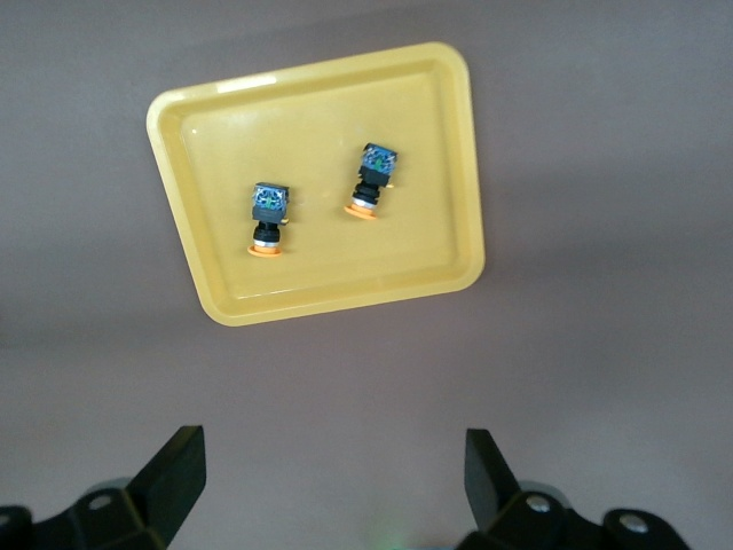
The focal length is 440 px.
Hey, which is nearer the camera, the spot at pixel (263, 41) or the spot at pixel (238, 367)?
the spot at pixel (263, 41)
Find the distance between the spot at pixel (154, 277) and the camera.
roughly 535 millimetres
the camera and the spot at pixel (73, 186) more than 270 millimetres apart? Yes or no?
yes
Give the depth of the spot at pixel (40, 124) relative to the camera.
roughly 477 millimetres
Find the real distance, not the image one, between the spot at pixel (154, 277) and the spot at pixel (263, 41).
roughly 298 millimetres
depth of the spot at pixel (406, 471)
roughly 631 millimetres
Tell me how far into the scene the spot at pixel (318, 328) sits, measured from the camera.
roughly 559 millimetres
